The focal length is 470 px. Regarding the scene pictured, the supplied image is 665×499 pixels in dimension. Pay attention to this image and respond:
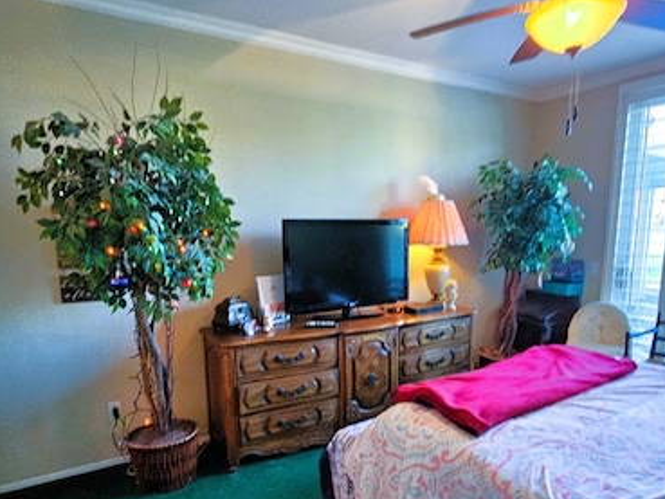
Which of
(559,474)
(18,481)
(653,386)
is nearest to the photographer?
(559,474)

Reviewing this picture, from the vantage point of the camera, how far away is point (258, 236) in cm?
312

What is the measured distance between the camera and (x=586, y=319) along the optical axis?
314 cm

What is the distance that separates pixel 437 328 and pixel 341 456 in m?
1.51

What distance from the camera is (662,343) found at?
3012 millimetres

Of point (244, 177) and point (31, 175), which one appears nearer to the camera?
point (31, 175)

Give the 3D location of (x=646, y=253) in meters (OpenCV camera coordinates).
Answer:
(2.30, 0.04, 3.29)

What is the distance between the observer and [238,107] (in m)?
3.05

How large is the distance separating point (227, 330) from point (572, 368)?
1919 mm

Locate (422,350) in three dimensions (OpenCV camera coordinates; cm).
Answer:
(64, 73, 321)

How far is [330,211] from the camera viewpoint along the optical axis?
337 cm

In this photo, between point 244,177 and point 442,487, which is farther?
point 244,177

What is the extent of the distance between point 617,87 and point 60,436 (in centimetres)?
437

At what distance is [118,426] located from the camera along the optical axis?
106 inches

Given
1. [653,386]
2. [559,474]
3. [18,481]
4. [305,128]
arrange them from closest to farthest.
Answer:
[559,474]
[653,386]
[18,481]
[305,128]

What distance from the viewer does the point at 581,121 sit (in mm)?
3845

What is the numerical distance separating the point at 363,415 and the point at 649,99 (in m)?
2.99

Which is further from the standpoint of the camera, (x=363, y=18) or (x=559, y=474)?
(x=363, y=18)

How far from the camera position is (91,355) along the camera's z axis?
268 cm

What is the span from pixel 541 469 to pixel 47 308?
8.21ft

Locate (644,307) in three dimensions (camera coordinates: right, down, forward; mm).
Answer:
(2304, 436, 3266)

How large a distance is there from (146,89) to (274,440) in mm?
2107

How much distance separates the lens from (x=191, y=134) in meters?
2.33
